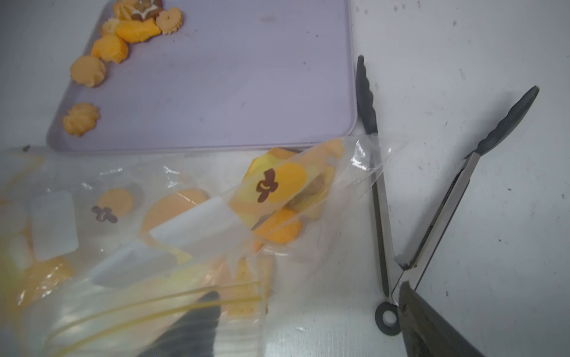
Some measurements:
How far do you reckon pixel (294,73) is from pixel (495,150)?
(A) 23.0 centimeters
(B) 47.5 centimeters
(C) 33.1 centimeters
(A)
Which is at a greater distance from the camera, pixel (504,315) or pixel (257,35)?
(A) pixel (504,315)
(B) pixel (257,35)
(B)
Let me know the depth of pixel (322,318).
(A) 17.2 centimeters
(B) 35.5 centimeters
(A)
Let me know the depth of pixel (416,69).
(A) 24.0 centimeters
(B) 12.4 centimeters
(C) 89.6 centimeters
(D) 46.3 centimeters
(A)
